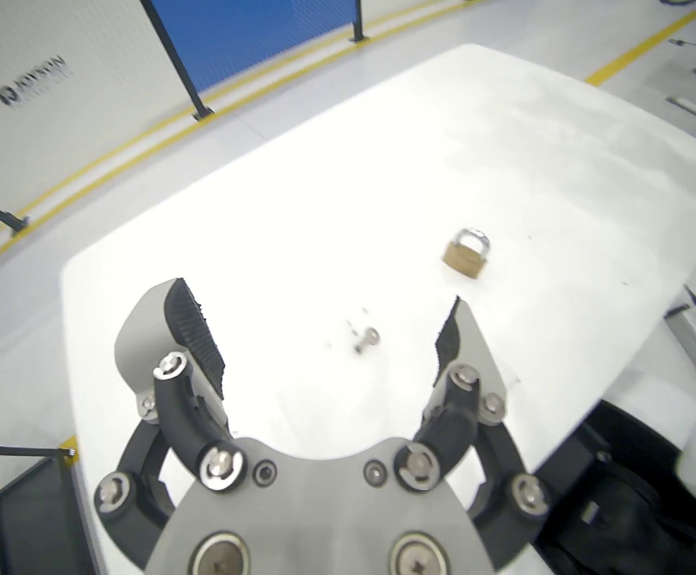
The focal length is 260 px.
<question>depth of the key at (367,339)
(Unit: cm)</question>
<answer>The camera is 28 cm from the key at (367,339).</answer>
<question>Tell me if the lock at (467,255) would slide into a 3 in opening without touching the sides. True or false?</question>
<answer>true</answer>
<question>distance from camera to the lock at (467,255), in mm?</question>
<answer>Maybe 284 mm.</answer>
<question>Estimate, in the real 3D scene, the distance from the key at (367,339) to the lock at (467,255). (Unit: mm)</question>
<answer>Close to 144 mm.</answer>
